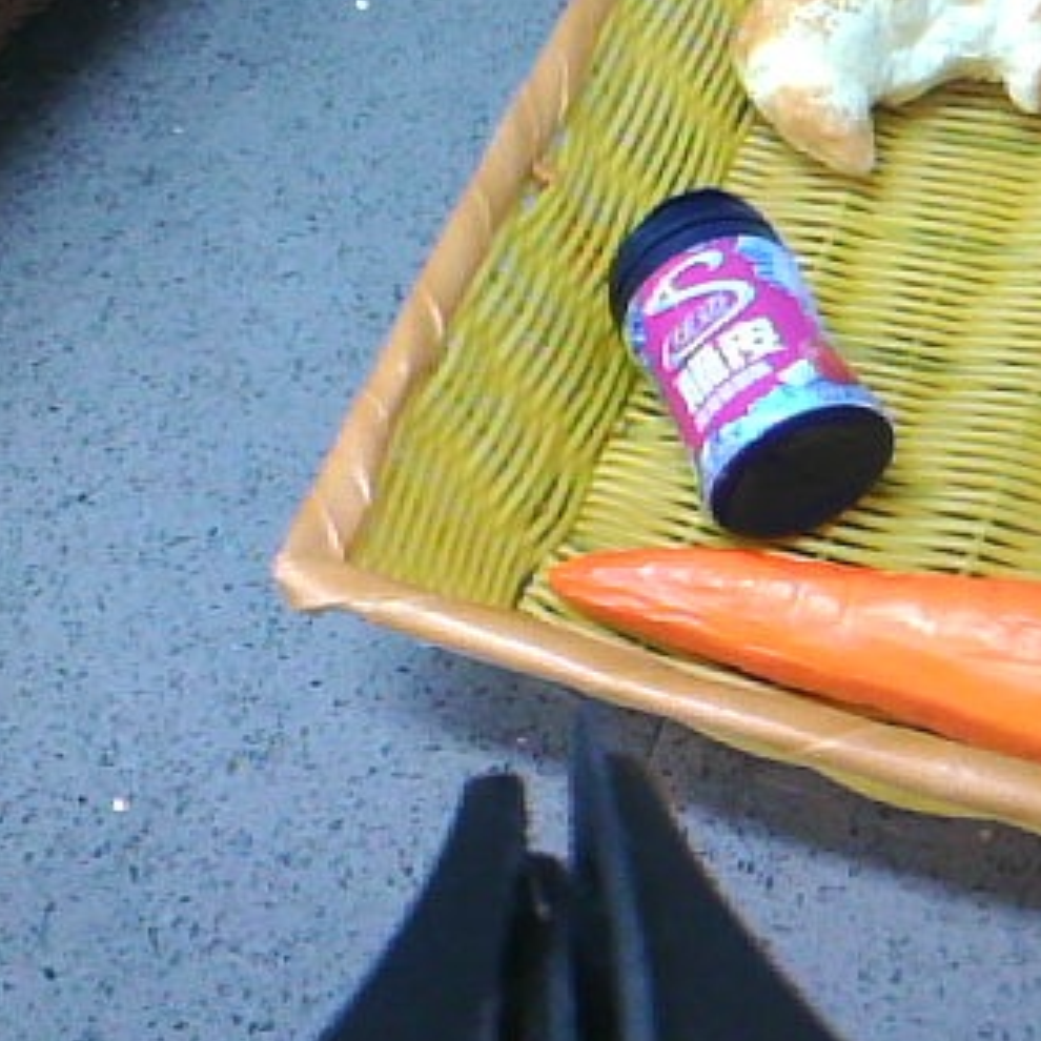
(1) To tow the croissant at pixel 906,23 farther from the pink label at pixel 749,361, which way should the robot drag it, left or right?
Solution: right
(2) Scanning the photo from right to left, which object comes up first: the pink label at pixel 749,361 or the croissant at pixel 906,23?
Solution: the croissant
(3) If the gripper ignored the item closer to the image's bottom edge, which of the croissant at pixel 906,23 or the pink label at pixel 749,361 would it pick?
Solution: the croissant
